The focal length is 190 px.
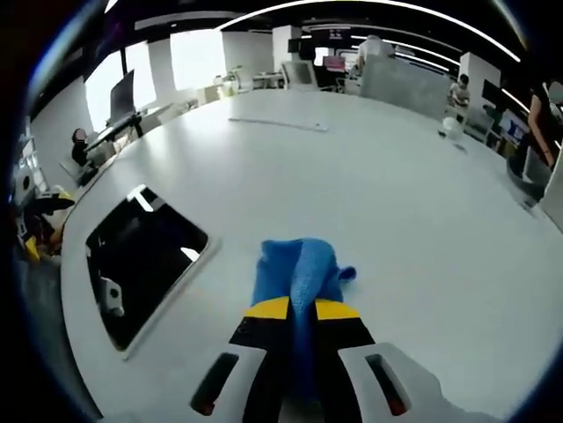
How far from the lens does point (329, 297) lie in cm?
10.7

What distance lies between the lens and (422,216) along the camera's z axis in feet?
0.593

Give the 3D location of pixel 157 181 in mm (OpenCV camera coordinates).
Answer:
(-238, -61, 254)

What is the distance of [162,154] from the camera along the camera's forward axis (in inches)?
13.32

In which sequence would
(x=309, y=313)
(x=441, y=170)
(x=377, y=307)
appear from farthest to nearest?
(x=441, y=170), (x=377, y=307), (x=309, y=313)

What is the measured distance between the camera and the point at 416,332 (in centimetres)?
9.8

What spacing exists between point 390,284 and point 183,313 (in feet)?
0.554

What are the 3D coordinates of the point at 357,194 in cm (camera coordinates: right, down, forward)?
(7.4, -2.5, 20.9)

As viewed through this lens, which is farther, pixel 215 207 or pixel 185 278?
pixel 215 207

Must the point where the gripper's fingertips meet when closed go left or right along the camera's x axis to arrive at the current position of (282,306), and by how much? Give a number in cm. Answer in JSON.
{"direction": "left", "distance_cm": 1.7}

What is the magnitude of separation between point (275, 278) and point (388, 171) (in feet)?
0.738

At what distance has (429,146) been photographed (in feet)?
1.100

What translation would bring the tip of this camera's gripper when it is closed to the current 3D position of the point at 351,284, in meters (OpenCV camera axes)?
(0.033, -0.002, 0.006)

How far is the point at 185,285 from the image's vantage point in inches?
5.17

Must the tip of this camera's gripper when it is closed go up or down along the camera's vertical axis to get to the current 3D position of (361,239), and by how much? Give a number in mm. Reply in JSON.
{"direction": "up", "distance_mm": 34}

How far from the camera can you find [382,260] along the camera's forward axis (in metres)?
0.147

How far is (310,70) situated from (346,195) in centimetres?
195.6

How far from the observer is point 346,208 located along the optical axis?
0.192 metres

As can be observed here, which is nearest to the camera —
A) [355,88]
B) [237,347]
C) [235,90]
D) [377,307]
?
[237,347]

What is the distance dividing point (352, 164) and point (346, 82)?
8.240 feet

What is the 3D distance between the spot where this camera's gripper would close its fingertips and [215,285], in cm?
7.5

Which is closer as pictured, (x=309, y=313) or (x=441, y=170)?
(x=309, y=313)

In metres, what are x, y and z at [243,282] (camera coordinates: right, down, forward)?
(-0.040, 0.053, 0.138)

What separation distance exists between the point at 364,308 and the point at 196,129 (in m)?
0.552

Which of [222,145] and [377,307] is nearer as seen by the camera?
[377,307]

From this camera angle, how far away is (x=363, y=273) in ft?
0.457

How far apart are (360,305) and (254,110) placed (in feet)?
1.938
